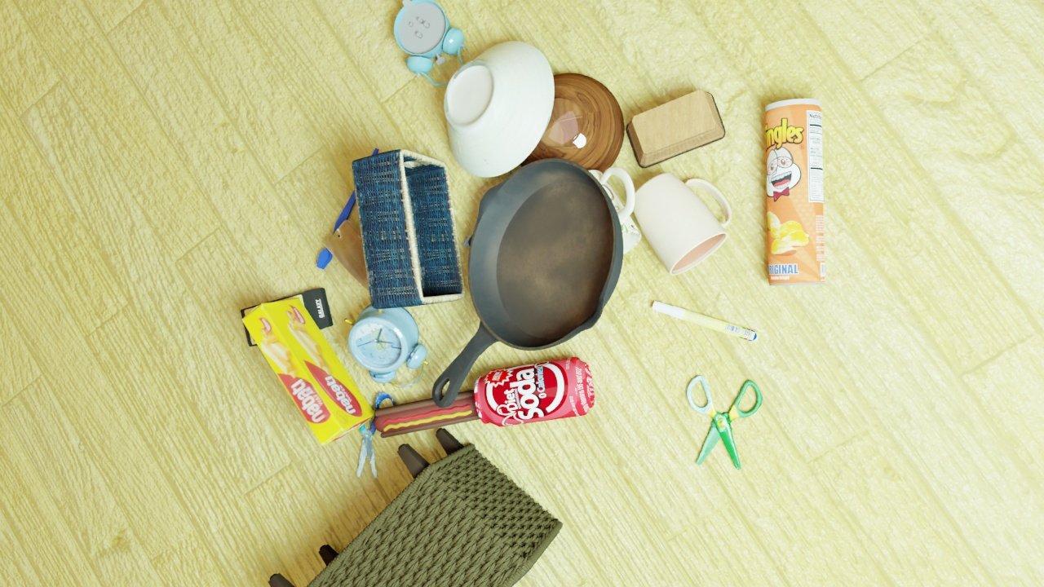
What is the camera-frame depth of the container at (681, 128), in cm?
90.7
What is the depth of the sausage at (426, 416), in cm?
100.2
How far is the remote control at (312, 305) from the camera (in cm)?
106.9
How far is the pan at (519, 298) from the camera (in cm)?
91.4
